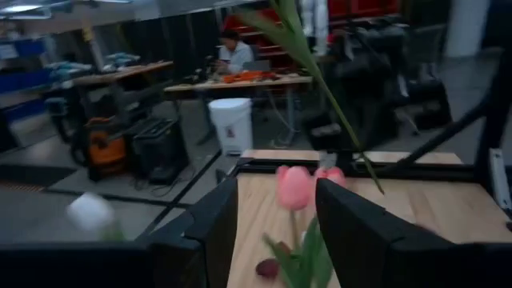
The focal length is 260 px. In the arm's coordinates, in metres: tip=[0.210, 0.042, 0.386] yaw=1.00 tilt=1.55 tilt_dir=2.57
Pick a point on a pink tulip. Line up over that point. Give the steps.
Pink tulip: pixel (294, 186)
Going straight down, the gripper lands: below the picture
Offset right in the picture: about 0.019 m
Offset up in the picture: about 0.132 m
Picture right, in the arm's axes = (cos(yaw), sin(yaw)) = (cos(1.00), sin(1.00)) = (0.540, 0.841)
Picture up, in the arm's axes = (-sin(yaw), cos(yaw)) = (-0.841, 0.540)
Move = offset right * picture right + offset up * picture up = 0.019 * (0.540, 0.841) + 0.132 * (-0.841, 0.540) = (-0.101, 0.087) m
New position = tip + move = (0.210, 0.042) + (-0.101, 0.087) = (0.109, 0.129) m
Length of the move = sqrt((-0.101)^2 + 0.087^2) = 0.133 m
Already lined up (within 0.02 m)? 0.133 >= 0.02, so no
